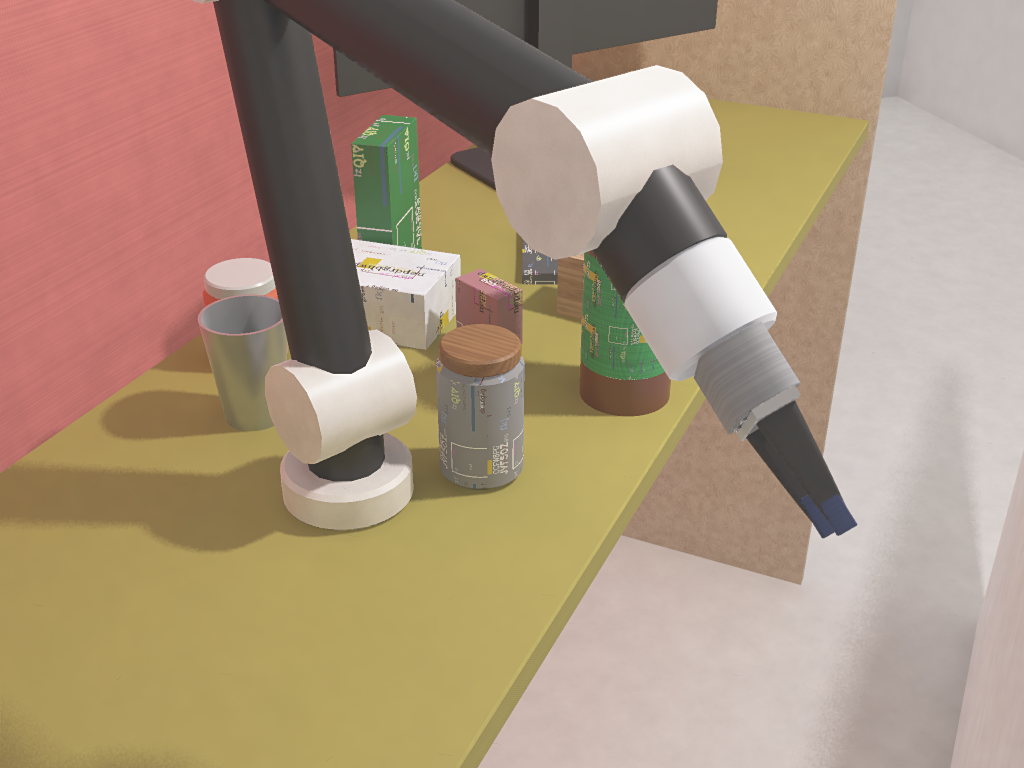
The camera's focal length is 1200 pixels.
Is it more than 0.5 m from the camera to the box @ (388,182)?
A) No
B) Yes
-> B
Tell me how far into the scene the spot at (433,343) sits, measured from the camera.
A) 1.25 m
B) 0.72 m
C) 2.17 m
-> A
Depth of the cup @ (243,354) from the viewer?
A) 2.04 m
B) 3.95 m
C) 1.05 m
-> C
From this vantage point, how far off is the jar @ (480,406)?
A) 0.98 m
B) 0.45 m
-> A
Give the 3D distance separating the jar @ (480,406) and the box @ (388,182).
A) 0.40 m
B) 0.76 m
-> A
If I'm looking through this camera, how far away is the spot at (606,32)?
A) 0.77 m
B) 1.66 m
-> B
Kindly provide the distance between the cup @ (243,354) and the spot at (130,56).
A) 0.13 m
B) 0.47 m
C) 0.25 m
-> B
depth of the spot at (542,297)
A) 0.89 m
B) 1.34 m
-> B
